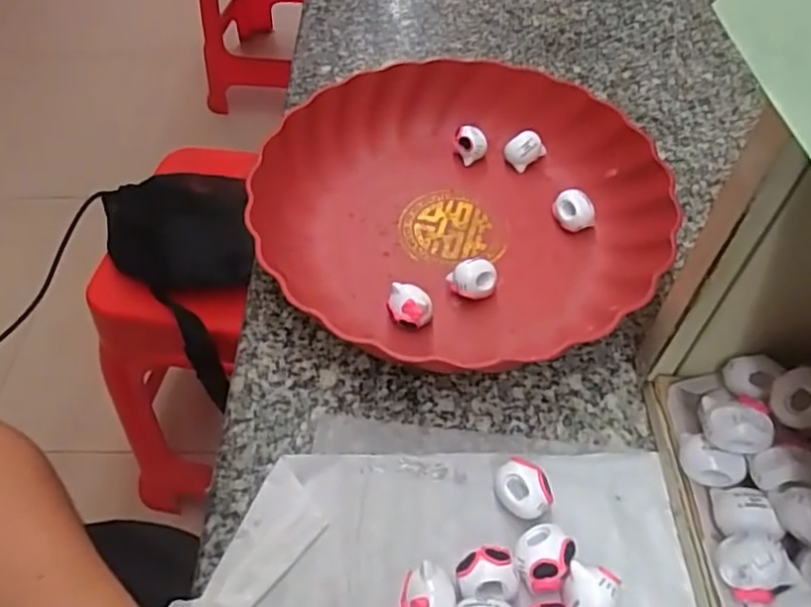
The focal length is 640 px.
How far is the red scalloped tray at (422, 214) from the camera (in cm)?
40.2
